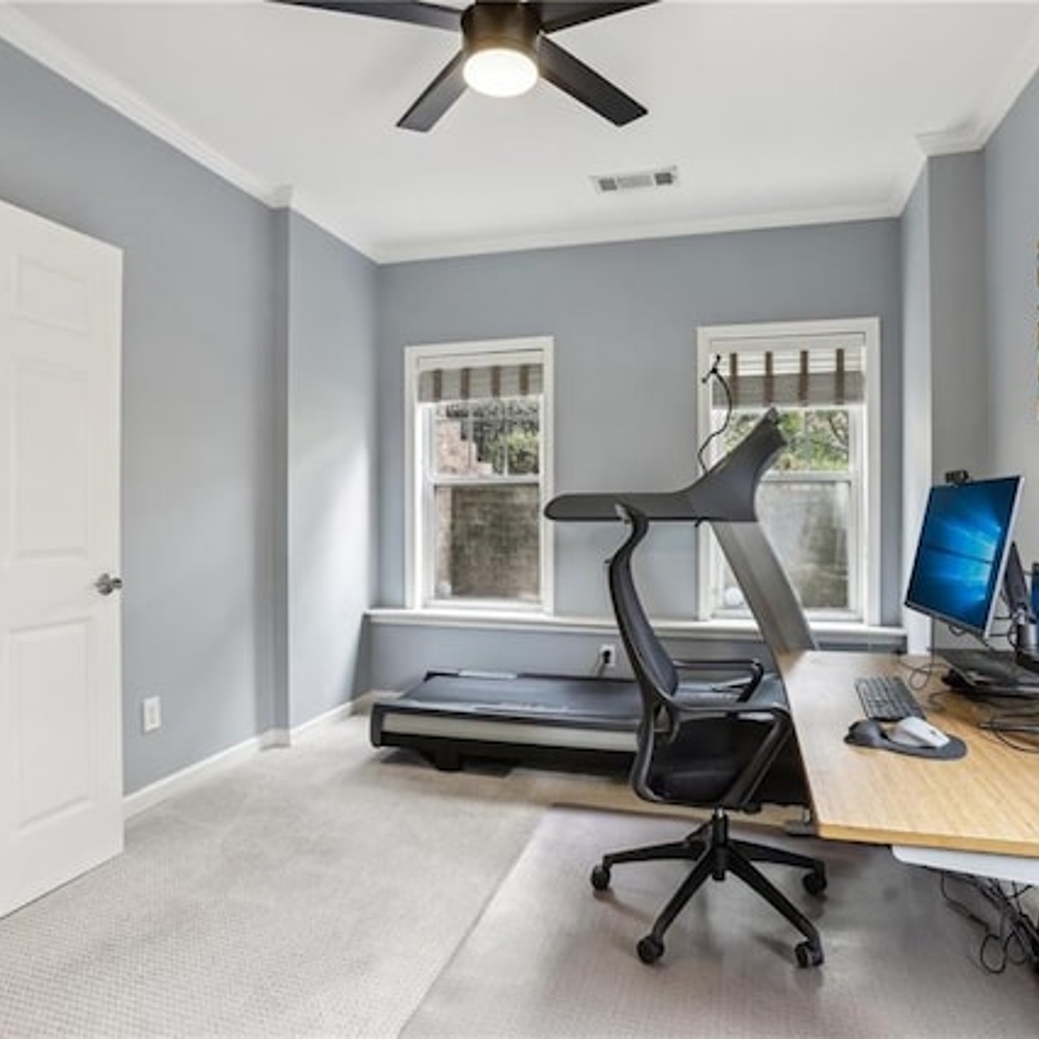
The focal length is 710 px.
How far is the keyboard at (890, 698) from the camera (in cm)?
184.6
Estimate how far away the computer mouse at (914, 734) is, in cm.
150.1
